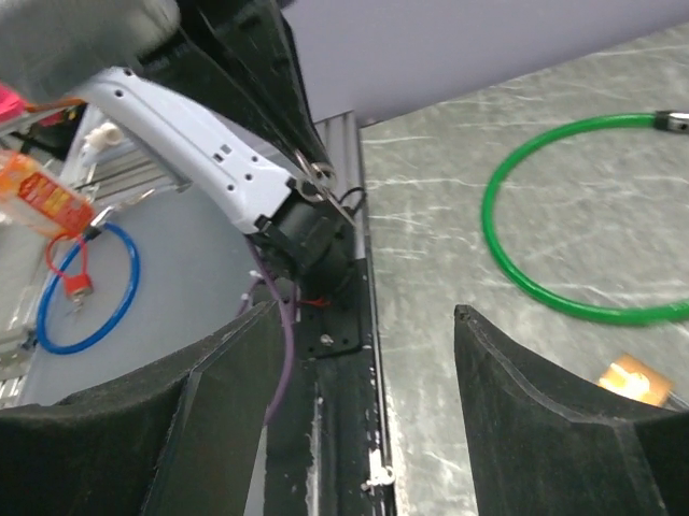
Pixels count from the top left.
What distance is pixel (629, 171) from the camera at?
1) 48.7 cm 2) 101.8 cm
1) 48.7 cm
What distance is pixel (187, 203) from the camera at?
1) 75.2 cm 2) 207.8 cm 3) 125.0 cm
1) 75.2 cm
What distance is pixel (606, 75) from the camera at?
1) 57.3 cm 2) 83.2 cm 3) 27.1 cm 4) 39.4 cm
1) 57.3 cm
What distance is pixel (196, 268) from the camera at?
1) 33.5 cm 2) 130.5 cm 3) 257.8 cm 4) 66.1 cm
4) 66.1 cm
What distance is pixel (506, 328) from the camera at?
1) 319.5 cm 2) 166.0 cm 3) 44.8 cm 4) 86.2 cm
3) 44.8 cm
